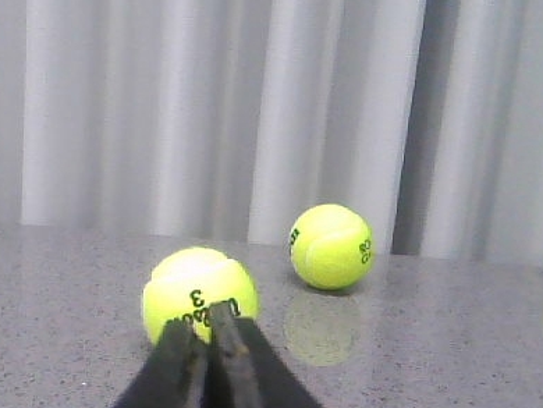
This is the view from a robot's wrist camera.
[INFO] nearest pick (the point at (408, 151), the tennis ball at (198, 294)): The tennis ball at (198, 294).
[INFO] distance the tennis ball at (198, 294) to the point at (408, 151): 379 millimeters.
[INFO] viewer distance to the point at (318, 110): 657 millimeters.
